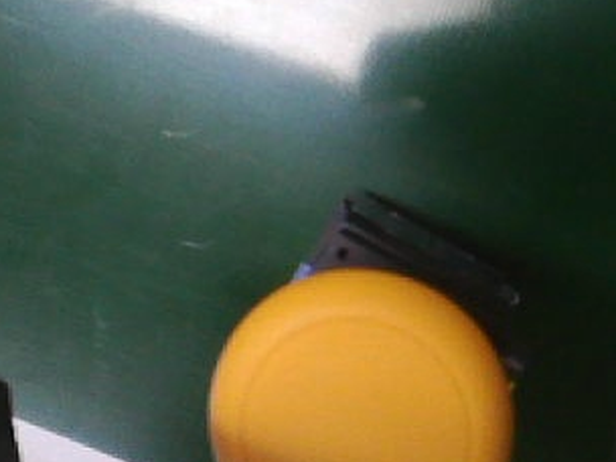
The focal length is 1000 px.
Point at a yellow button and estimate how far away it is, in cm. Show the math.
Location: (359, 406)
Endpoints: (209, 418), (511, 418)
Apparent size = 511 − 209 = 302 px
True size ≈ 3.9 cm
Distance from the camera = focal length × true size ÷ apparent size = 1000 × 3.9 ÷ 302 = 12.9 cm
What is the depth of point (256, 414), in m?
0.13
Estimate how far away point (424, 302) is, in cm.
12.8
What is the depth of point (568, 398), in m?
0.19
